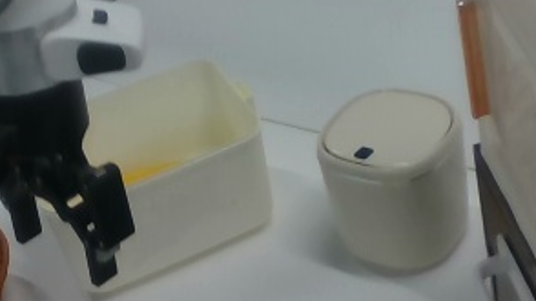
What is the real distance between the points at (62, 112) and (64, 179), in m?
0.052
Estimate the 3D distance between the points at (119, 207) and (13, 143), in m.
0.087
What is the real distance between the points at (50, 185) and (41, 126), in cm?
5.5
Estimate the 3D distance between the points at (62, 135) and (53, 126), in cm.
1.1
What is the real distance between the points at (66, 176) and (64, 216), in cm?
3.3
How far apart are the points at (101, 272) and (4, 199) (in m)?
0.105
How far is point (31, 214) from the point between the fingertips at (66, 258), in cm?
4.9
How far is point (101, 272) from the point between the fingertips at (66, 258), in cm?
5.4
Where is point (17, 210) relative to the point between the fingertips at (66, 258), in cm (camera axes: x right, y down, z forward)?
-4.0, -3.6, 0.8
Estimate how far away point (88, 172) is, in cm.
77.7
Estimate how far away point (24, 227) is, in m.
0.880
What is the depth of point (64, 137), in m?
0.775
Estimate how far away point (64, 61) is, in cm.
73.8
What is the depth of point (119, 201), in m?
0.784
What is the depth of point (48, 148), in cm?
77.2
